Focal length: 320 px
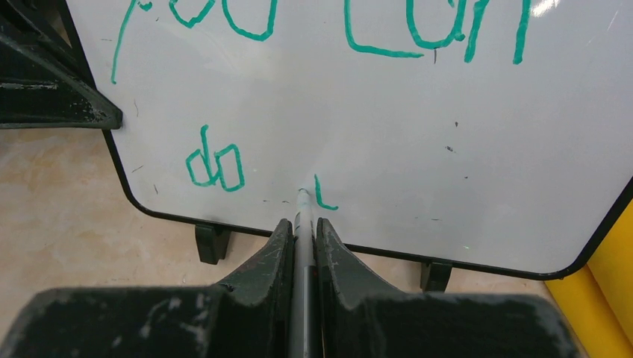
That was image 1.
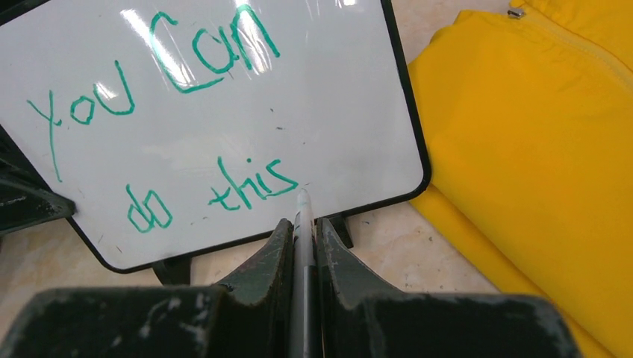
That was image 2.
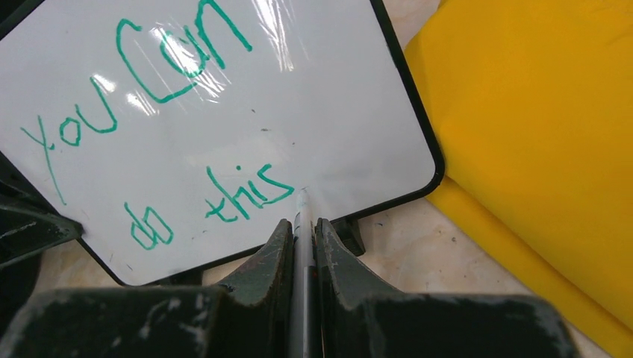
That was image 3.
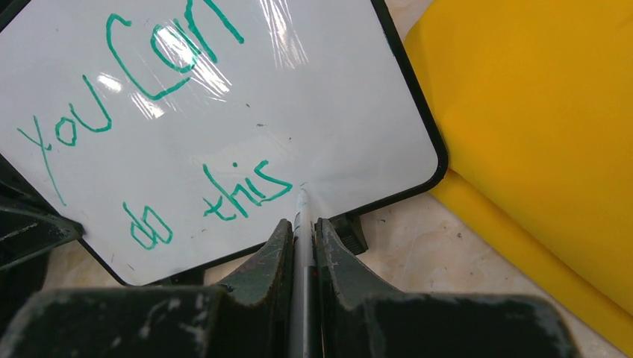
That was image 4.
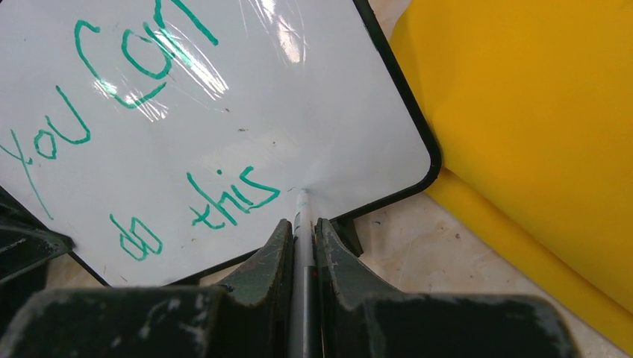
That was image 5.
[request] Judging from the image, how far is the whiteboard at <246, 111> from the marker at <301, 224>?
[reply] 79 millimeters
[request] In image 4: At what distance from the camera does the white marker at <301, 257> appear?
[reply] 110 millimeters
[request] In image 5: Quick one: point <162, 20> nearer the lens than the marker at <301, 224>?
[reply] no
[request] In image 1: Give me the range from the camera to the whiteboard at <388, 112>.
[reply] 168 millimeters
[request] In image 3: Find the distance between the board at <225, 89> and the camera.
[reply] 196 millimeters
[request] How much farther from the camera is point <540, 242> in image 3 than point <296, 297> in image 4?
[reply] 75 millimeters
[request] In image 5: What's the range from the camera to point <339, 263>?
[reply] 92 millimeters
